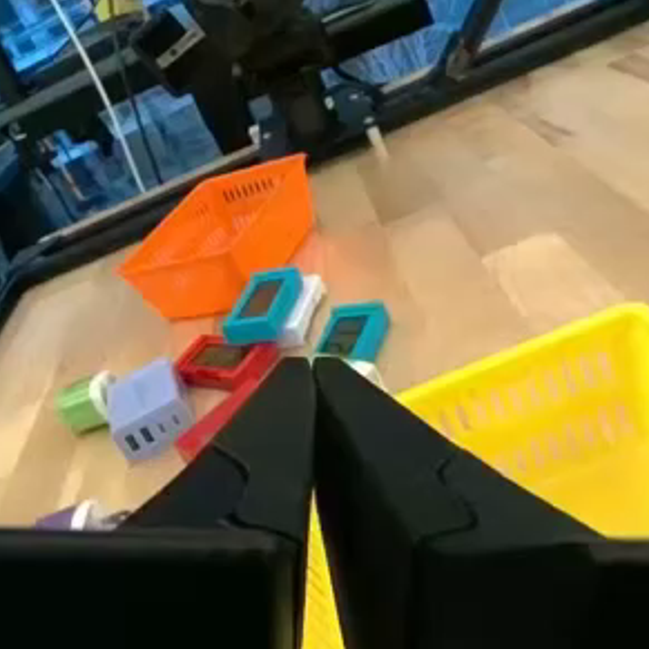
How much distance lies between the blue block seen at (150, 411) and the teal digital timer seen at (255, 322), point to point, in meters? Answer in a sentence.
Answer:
Measured point to point, the blue block seen at (150, 411) and the teal digital timer seen at (255, 322) are 0.082 m apart.
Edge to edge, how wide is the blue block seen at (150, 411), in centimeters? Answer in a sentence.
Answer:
The breadth of the blue block seen at (150, 411) is about 4.6 cm.
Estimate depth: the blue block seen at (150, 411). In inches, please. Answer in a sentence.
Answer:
In this image, the depth of the blue block seen at (150, 411) is roughly 16.3 in.
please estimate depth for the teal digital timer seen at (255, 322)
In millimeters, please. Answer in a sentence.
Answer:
The teal digital timer seen at (255, 322) has a depth from the camera of 440 mm.
